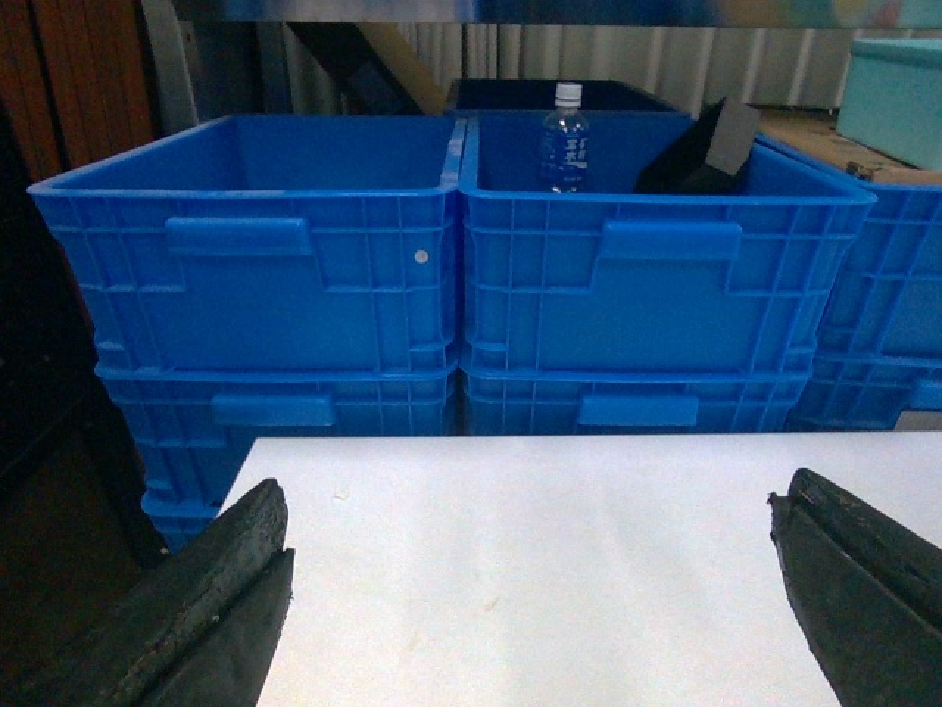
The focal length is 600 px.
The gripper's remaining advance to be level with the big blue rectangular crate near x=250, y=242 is 347 mm.
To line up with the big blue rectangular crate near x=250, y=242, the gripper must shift left.
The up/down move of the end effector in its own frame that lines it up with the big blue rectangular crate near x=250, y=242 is 72 mm down.
